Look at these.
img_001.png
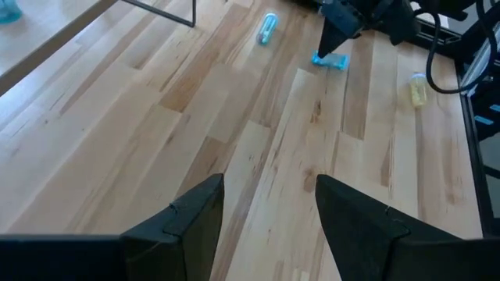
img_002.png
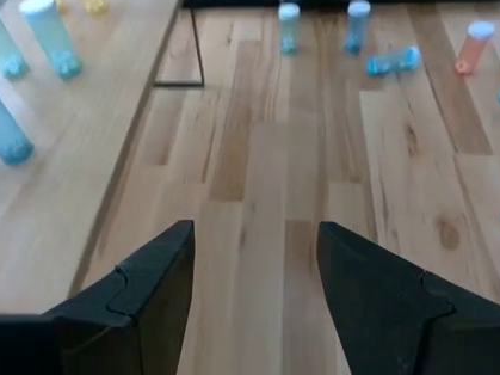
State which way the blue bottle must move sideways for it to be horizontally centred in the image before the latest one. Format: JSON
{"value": "right"}
